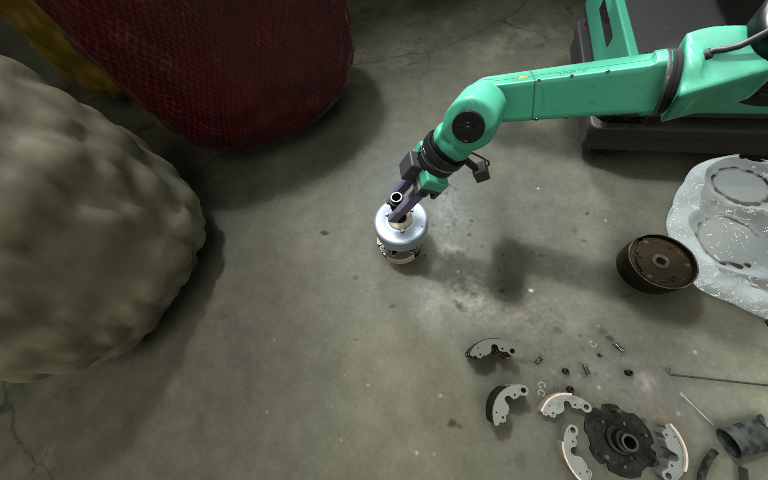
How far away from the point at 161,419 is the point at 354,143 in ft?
2.555

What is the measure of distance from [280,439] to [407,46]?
3.839ft

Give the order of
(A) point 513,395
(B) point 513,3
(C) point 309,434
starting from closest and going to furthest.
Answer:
(A) point 513,395
(C) point 309,434
(B) point 513,3

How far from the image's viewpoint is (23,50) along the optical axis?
1.079 m

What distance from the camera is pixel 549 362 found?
1.743 ft

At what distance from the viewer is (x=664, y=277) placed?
0.527 meters

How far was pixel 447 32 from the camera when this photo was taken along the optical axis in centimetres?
100.5

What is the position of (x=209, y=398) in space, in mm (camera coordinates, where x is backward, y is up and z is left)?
(-589, -322, 354)

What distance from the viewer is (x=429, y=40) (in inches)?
39.35

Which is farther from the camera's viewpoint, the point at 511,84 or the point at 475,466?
the point at 475,466

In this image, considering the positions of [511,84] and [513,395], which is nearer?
[511,84]

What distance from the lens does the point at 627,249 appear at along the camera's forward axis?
55.6 cm

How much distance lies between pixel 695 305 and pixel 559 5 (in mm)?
1016

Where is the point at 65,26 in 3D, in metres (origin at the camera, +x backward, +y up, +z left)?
(-0.516, 0.379, 0.566)

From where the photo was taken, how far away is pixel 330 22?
0.657 meters

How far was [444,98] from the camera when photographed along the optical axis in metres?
0.867

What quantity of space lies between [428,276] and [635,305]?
0.392m

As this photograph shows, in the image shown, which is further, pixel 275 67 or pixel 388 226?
pixel 275 67

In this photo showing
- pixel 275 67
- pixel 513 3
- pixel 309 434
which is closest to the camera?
pixel 309 434

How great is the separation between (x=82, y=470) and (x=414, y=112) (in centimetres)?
110.7

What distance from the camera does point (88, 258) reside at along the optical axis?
46.5 centimetres

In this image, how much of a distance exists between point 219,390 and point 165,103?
0.625 m

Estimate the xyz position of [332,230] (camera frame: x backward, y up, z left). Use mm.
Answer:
(-721, 24, 128)
